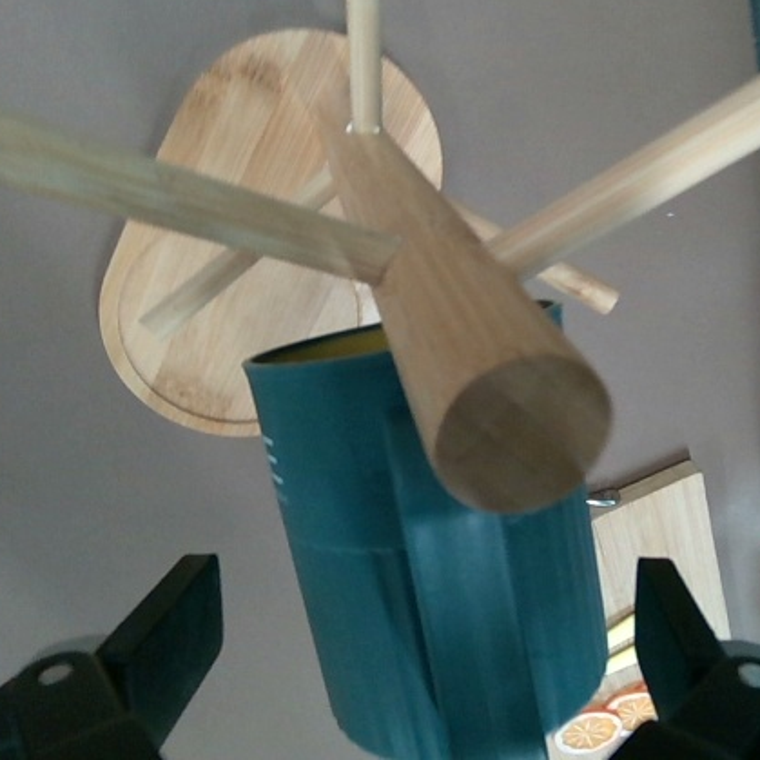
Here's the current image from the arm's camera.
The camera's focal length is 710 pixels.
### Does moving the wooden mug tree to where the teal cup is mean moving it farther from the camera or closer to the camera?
farther

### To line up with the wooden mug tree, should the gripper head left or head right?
right

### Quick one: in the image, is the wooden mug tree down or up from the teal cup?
up

